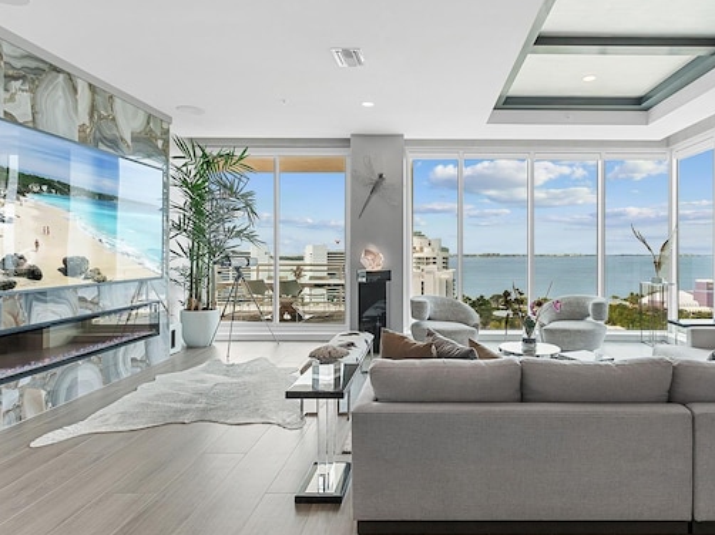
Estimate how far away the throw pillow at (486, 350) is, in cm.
294.6
